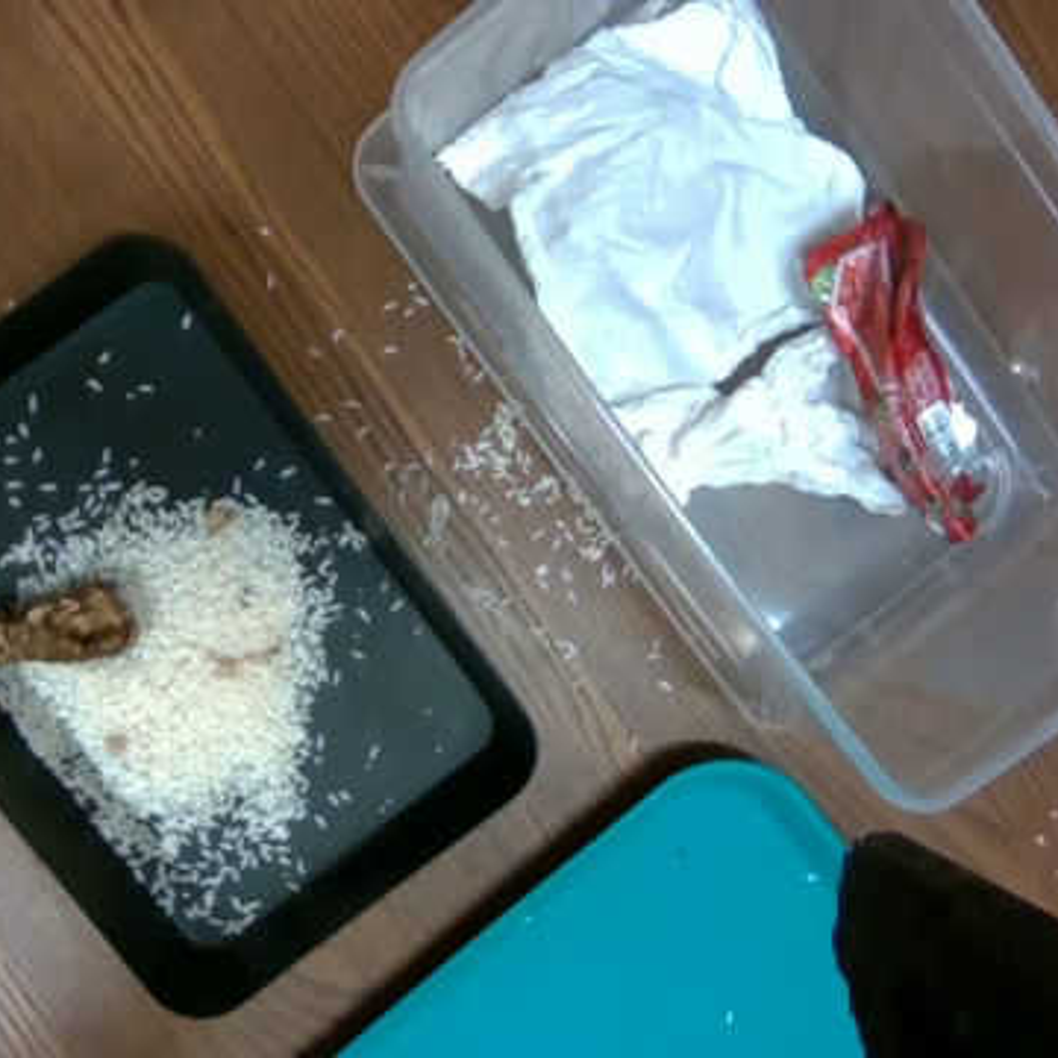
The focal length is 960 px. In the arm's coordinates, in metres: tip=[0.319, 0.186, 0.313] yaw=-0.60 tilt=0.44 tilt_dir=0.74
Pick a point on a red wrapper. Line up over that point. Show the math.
Red wrapper: pixel (865, 265)
Going straight down, the gripper lands at: (308, 590)
Offset right in the image ≈ 0.219 m
Offset up in the image ≈ 0.135 m
Image right, in the arm's axes = (cos(yaw), sin(yaw)) = (cos(-0.60), sin(-0.60)) = (0.825, -0.565)
Image up, in the arm's axes = (-sin(yaw), cos(yaw)) = (0.565, 0.825)
Move = offset right × image right + offset up × image up = 0.219 × (0.825, -0.565) + 0.135 × (0.565, 0.825) = (0.257, -0.012) m
Target = tip + move = (0.319, 0.186) + (0.257, -0.012) = (0.576, 0.174) m
Length of the move = √(0.257² + (-0.012)²) = 0.257 m
Lined up already (within 0.02 m)? 0.257 ≥ 0.02, so no
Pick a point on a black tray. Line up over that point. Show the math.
Black tray: pixel (186, 415)
Going straight down, the gripper lands at: (308, 590)
Offset right in the image ≈ -0.052 m
Offset up in the image ≈ 0.072 m
Image right, in the arm's axes = (cos(yaw), sin(yaw)) = (cos(-0.60), sin(-0.60)) = (0.825, -0.565)
Image up, in the arm's axes = (-sin(yaw), cos(yaw)) = (0.565, 0.825)
Move = offset right × image right + offset up × image up = -0.052 × (0.825, -0.565) + 0.072 × (0.565, 0.825) = (-0.002, 0.089) m
Target = tip + move = (0.319, 0.186) + (-0.002, 0.089) = (0.317, 0.275) m
Length of the move = √((-0.002)² + 0.089²) = 0.089 m
Lined up already (within 0.02 m)? 0.089 ≥ 0.02, so no
